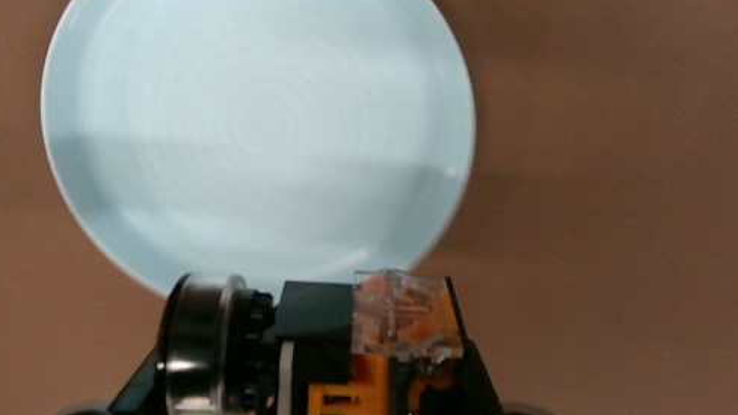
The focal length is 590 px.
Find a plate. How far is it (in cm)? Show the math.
Pixel: (258, 103)
Edge pixels: (41, 103), (471, 98)
Apparent size = √((471 - 41)² + (103 - 98)²) = 430 px
True size ≈ 18.1 cm
Distance from the camera = focal length · true size / apparent size = 590 · 18.1 / 430 = 24.8 cm
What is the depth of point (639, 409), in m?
0.331
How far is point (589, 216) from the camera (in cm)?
28.7
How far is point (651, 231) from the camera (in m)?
0.291
